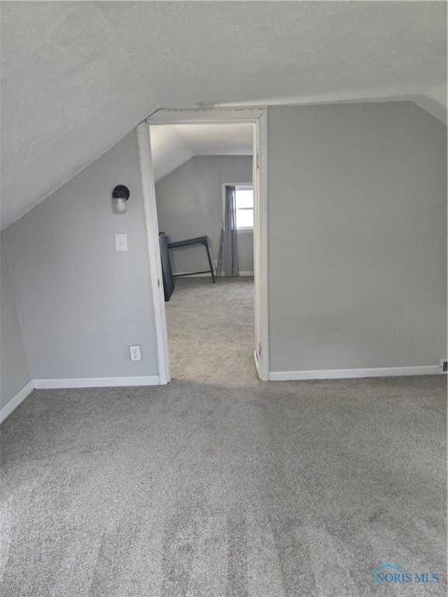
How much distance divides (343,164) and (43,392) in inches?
108

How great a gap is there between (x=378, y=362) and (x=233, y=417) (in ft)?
4.08

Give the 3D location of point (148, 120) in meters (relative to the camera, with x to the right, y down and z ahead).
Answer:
(-0.48, -1.13, 2.10)

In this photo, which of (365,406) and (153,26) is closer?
(153,26)

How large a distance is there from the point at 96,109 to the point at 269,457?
1.91m

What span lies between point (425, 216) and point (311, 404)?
1525mm

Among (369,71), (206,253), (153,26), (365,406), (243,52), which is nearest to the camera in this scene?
(153,26)

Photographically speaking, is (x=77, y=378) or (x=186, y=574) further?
(x=77, y=378)

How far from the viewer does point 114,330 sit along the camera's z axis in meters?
2.50

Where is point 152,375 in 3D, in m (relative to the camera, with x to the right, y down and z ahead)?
(-0.56, 0.60, 2.59)

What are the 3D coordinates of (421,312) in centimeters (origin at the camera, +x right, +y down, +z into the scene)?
(148, 10, 249)

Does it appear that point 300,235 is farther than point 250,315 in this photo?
No

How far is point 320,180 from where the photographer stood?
2.25 metres

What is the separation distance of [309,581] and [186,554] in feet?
1.55

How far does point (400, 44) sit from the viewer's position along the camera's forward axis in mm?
1211

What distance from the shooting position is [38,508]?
1.55 m

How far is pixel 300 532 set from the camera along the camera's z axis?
4.53ft

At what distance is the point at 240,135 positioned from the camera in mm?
4215

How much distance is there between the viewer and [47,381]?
8.51 feet

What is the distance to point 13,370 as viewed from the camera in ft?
7.82

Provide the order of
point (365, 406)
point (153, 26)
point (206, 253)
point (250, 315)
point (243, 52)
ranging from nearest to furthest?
point (153, 26) → point (243, 52) → point (365, 406) → point (250, 315) → point (206, 253)

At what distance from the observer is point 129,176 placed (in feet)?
7.25

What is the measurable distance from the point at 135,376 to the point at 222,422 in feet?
2.77
